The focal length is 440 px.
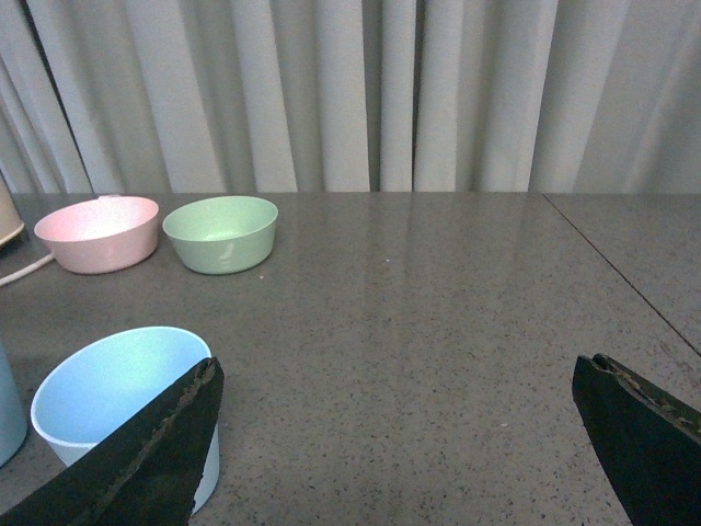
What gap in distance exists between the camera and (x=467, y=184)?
0.677 m

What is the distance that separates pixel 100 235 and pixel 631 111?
71.3 cm

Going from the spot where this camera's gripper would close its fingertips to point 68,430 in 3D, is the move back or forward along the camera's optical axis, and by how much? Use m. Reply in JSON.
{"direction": "forward", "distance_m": 0.110}

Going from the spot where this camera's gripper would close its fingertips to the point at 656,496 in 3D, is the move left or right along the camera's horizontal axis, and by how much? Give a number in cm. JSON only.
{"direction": "right", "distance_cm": 4.7}

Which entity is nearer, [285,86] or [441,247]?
[441,247]

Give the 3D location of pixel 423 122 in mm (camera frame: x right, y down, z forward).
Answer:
(101, -204, 607)

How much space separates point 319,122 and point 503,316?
1.312ft

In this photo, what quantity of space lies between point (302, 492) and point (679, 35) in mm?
683

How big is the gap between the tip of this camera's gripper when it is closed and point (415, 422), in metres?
0.199

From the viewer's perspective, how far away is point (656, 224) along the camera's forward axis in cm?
54.3

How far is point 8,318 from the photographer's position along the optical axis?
38.5 centimetres

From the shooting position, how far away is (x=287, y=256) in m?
0.476

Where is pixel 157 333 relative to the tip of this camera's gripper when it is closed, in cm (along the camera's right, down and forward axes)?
(-11.5, 1.4, 13.9)

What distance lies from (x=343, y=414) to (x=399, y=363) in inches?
2.51

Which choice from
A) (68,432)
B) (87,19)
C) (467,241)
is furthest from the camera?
(87,19)

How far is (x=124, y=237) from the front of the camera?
0.434 meters

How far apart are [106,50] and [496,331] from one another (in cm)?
61.6

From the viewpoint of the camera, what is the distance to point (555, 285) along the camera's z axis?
16.60 inches

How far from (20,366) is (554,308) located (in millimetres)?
442

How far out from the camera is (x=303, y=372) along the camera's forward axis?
1.057 ft

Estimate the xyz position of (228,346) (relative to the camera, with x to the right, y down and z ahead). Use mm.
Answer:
(-98, 63, 348)

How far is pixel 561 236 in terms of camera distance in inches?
20.29

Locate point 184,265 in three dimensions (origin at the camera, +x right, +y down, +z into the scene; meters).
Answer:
(-0.175, -0.003, 0.459)

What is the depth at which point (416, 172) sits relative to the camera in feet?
2.138

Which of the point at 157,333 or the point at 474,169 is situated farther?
the point at 474,169

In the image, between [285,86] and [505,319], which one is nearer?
[505,319]

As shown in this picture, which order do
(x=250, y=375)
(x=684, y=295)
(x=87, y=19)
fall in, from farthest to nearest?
(x=87, y=19)
(x=684, y=295)
(x=250, y=375)
